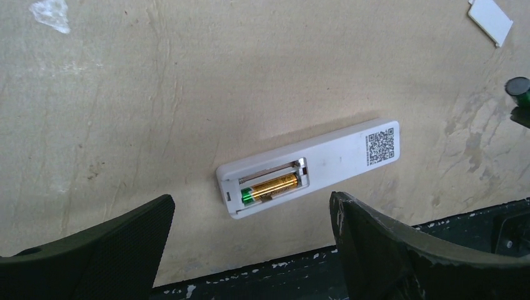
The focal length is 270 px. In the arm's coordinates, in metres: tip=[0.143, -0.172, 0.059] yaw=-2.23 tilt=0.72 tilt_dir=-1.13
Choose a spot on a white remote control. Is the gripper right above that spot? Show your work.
White remote control: pixel (313, 165)
Spot straight below the gripper: (237, 177)
Error right in the picture ≈ 0.056 m
Error up in the picture ≈ 0.004 m
Picture right, in the arm's axes = (cos(yaw), sin(yaw)) = (cos(-2.23), sin(-2.23)) = (-0.612, -0.790)
Picture up, in the arm's axes = (-sin(yaw), cos(yaw)) = (0.790, -0.612)
Move = error right · picture right + error up · picture up = 0.056 · (-0.612, -0.790) + 0.004 · (0.790, -0.612) = (-0.031, -0.047) m
New position = tip + move = (0.143, -0.172) + (-0.031, -0.047) = (0.112, -0.219) m
Distance to move = √((-0.031)² + (-0.047)²) = 0.056 m
Lined up (within 0.02 m)? 0.056 ≥ 0.02, so no
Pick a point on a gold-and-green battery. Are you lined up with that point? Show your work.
Gold-and-green battery: pixel (270, 186)
Spot straight below the gripper: (237, 177)
Error right in the picture ≈ 0.024 m
Error up in the picture ≈ -0.009 m
Picture right, in the arm's axes = (cos(yaw), sin(yaw)) = (cos(-2.23), sin(-2.23)) = (-0.612, -0.790)
Picture up, in the arm's axes = (-sin(yaw), cos(yaw)) = (0.790, -0.612)
Move = error right · picture right + error up · picture up = 0.024 · (-0.612, -0.790) + (-0.009) · (0.790, -0.612) = (-0.022, -0.013) m
New position = tip + move = (0.143, -0.172) + (-0.022, -0.013) = (0.121, -0.185) m
Distance to move = √((-0.022)² + (-0.013)²) = 0.026 m
Lined up (within 0.02 m)? 0.026 ≥ 0.02, so no
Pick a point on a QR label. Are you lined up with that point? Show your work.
QR label: pixel (380, 147)
Spot straight below the gripper: (237, 177)
Error right in the picture ≈ 0.117 m
Error up in the picture ≈ 0.014 m
Picture right, in the arm's axes = (cos(yaw), sin(yaw)) = (cos(-2.23), sin(-2.23)) = (-0.612, -0.790)
Picture up, in the arm's axes = (-sin(yaw), cos(yaw)) = (0.790, -0.612)
Move = error right · picture right + error up · picture up = 0.117 · (-0.612, -0.790) + 0.014 · (0.790, -0.612) = (-0.061, -0.101) m
New position = tip + move = (0.143, -0.172) + (-0.061, -0.101) = (0.082, -0.273) m
Distance to move = √((-0.061)² + (-0.101)²) = 0.118 m
Lined up (within 0.02 m)? 0.118 ≥ 0.02, so no
